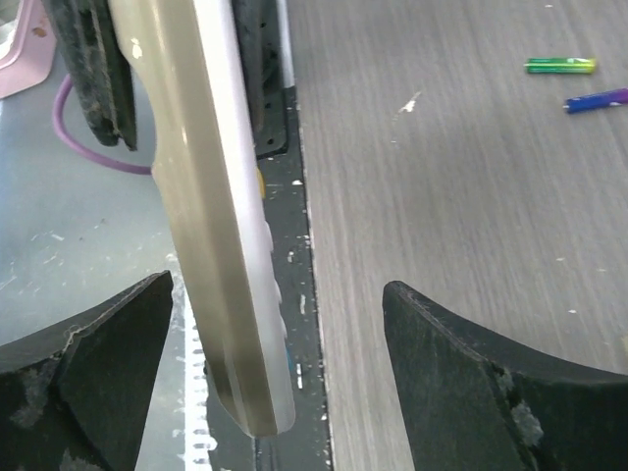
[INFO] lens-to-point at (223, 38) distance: 73 mm.
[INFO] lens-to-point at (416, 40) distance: 380 mm.
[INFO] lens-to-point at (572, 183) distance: 305 mm.
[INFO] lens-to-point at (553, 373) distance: 68 mm.
